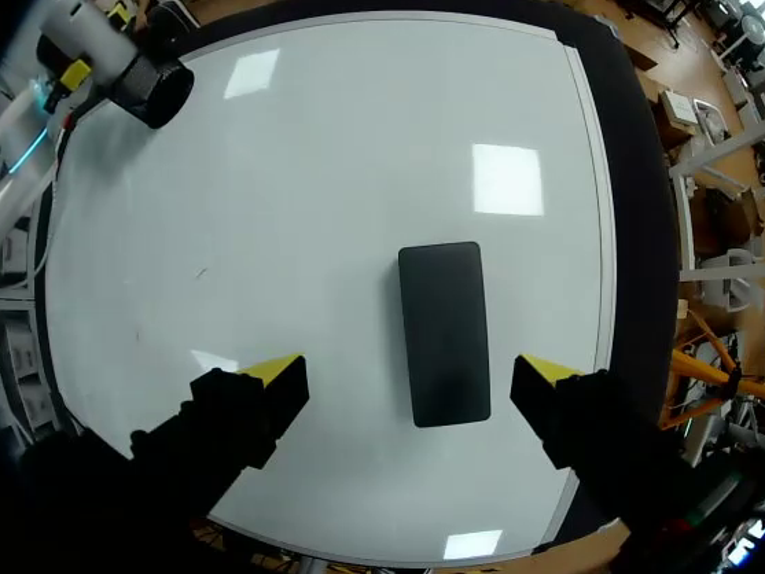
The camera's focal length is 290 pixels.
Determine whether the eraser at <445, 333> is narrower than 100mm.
yes

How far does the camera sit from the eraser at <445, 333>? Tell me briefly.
Looking through the camera, the eraser at <445, 333> is about 152mm away.

